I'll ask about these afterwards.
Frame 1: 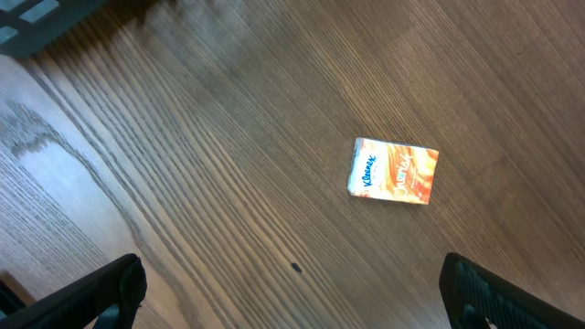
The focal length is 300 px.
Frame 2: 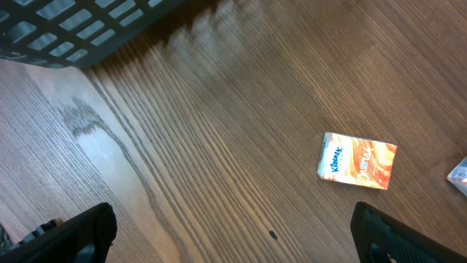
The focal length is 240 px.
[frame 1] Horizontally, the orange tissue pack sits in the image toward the right.
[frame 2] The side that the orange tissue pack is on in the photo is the right.
